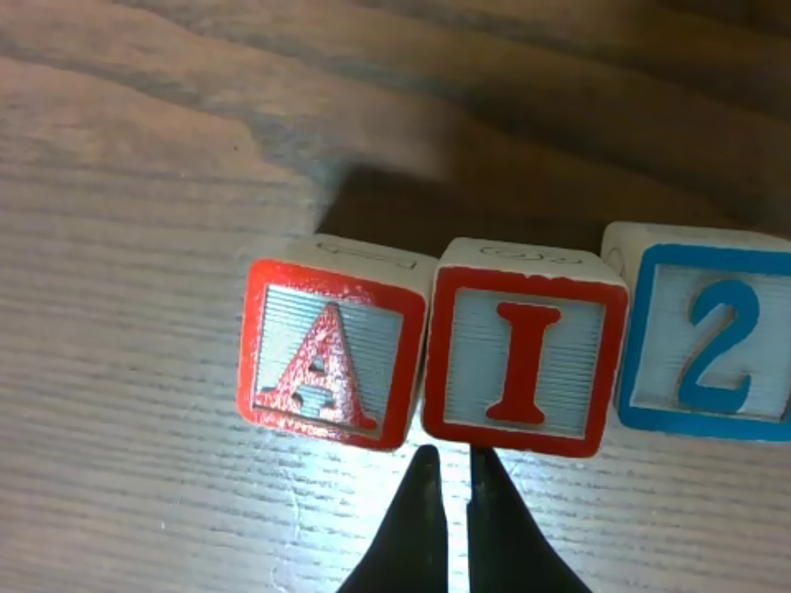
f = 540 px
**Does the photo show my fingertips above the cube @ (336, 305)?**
no

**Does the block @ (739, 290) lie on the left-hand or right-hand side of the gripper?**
right

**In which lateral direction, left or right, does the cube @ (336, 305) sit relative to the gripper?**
left

